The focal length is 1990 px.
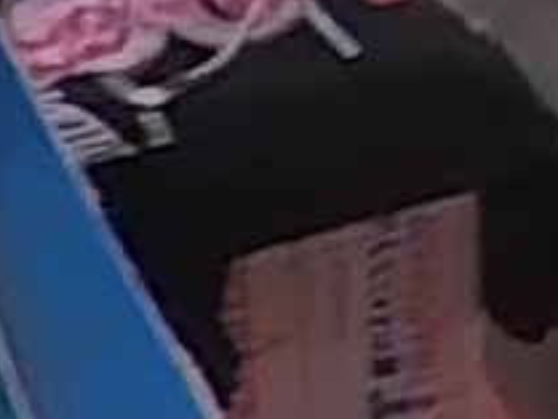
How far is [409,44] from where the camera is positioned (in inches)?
58.17

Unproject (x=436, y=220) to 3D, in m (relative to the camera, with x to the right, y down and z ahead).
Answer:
(0.121, 0.008, 1.539)

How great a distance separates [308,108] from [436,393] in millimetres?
336

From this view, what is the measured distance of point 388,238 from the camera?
4.984 ft

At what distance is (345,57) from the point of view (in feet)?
4.81

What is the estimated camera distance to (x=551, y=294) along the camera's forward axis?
159.2 cm

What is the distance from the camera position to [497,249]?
1.49m

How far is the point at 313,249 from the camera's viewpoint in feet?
4.85

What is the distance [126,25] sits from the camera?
1500mm

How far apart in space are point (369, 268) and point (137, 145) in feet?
0.74

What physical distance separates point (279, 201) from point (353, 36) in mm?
136

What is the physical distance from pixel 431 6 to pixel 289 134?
14.8 centimetres

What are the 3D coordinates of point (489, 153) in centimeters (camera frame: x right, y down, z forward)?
(15.3, -4.1, 145.6)

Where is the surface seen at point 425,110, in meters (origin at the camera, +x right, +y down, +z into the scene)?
(0.107, -0.072, 1.465)

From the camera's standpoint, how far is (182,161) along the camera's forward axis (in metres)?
1.41

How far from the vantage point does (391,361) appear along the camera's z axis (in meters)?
1.62

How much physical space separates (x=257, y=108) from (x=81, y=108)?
127mm
